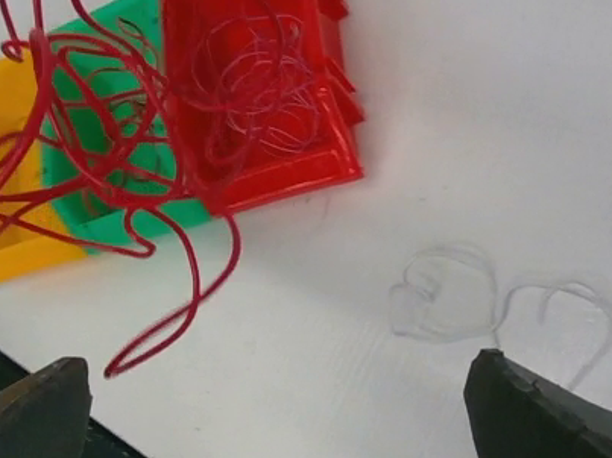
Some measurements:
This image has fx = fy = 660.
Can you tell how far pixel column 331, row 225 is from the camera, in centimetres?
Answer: 47.6
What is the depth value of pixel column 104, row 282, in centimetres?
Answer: 55.9
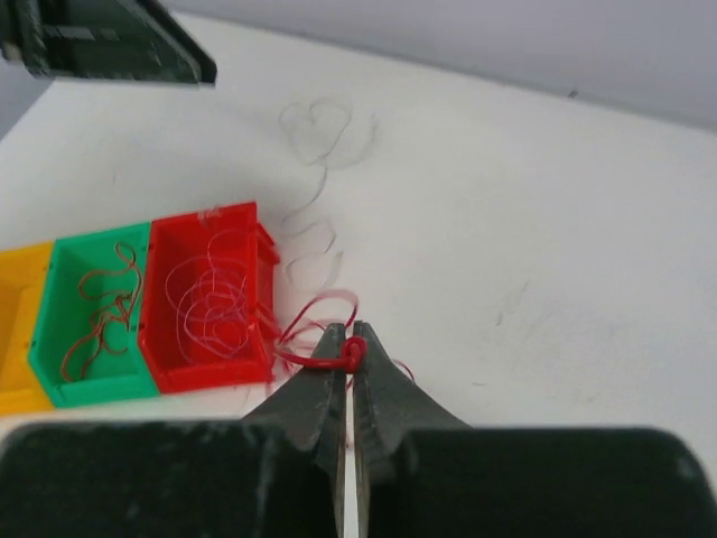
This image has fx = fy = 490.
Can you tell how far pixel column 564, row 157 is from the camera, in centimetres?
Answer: 54.1
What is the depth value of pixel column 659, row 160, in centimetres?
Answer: 51.7
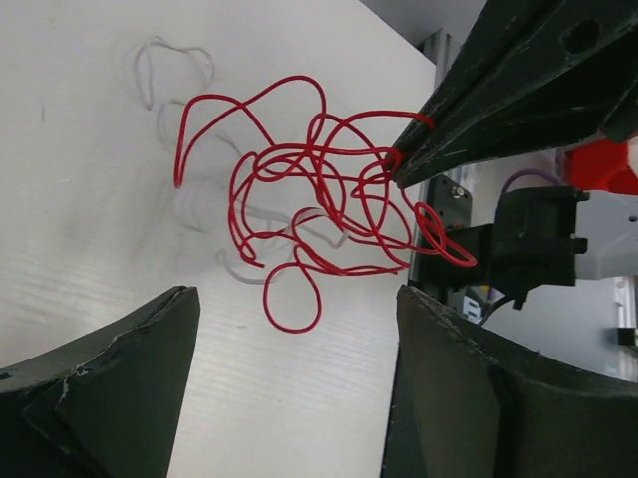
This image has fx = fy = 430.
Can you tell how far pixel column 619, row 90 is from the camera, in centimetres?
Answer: 15.1
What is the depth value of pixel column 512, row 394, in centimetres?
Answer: 6.9
